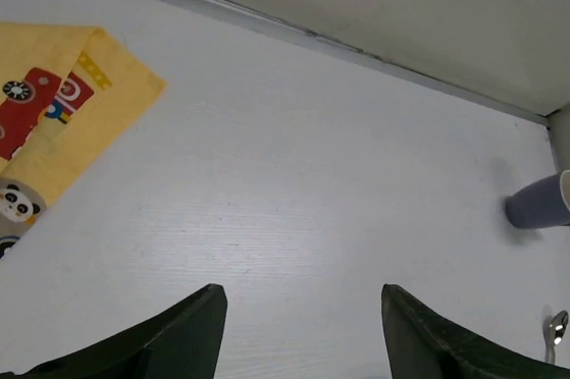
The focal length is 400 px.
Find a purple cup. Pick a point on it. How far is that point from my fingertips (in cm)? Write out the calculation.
Where the fingertips would meet: pixel (301, 291), depth: about 14.9 cm
Purple cup: pixel (547, 202), depth: about 61.3 cm
Ahead = object depth - fingertip depth = 61.3 - 14.9 = 46.4 cm
Right of the fingertips: about 36.2 cm
Down from the fingertips: about -8.8 cm
Total distance = sqrt(ahead^2 + right^2 + down^2) = sqrt(46.4^2 + 36.2^2 + (-8.8)^2) = 59.5 cm
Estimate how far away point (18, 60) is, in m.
0.337
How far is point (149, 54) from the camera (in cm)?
40.9
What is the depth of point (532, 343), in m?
0.638
